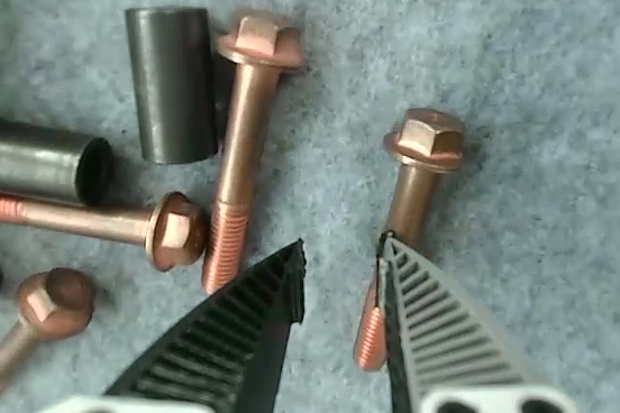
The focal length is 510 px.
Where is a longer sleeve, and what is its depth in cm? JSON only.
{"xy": [34, 158], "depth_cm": 12.3}
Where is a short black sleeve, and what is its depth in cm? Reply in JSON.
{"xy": [171, 82], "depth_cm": 11.2}
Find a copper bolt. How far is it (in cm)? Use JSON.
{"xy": [417, 191], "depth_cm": 12.1}
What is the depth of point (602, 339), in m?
0.14
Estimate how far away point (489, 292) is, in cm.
13.8
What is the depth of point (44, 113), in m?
0.14
